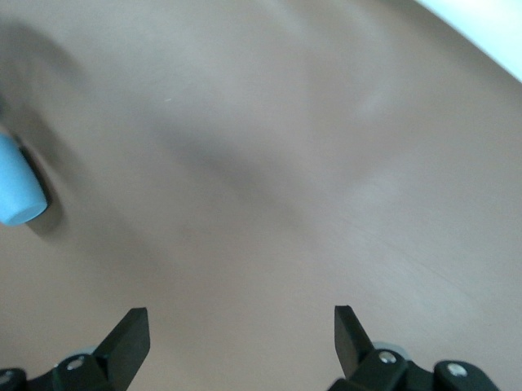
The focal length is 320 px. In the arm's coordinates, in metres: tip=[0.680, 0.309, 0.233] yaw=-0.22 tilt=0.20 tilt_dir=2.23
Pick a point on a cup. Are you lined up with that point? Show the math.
Cup: pixel (16, 191)
Going straight down, the gripper lands at: (282, 247)
Offset right in the picture ≈ -0.330 m
Offset up in the picture ≈ 0.072 m
Picture right, in the arm's axes = (cos(yaw), sin(yaw)) = (cos(-0.22), sin(-0.22)) = (0.976, -0.218)
Picture up, in the arm's axes = (-sin(yaw), cos(yaw)) = (0.218, 0.976)
Move = offset right · picture right + offset up · picture up = -0.330 · (0.976, -0.218) + 0.072 · (0.218, 0.976) = (-0.306, 0.142) m
Goal = tip + move = (0.680, 0.309) + (-0.306, 0.142) = (0.374, 0.451) m
Distance to move = √((-0.306)² + 0.142²) = 0.337 m
Lined up (within 0.02 m)? 0.337 ≥ 0.02, so no
